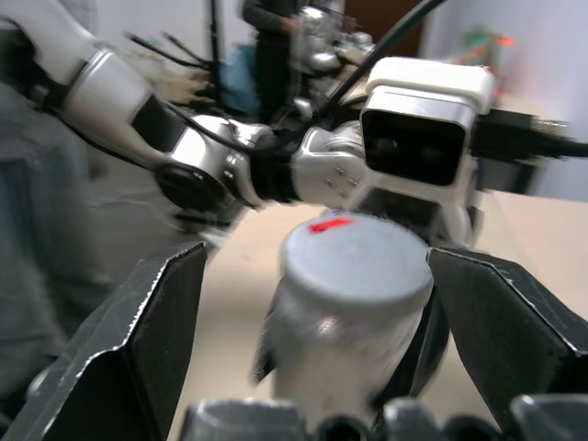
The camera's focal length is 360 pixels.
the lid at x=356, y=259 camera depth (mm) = 107
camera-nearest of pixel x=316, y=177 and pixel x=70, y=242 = pixel x=316, y=177
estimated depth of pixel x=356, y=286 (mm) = 96
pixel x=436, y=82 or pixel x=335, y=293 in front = pixel x=335, y=293
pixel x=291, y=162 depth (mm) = 265
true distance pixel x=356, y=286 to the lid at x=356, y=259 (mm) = 12
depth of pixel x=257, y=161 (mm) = 276
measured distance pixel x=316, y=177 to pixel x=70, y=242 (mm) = 904
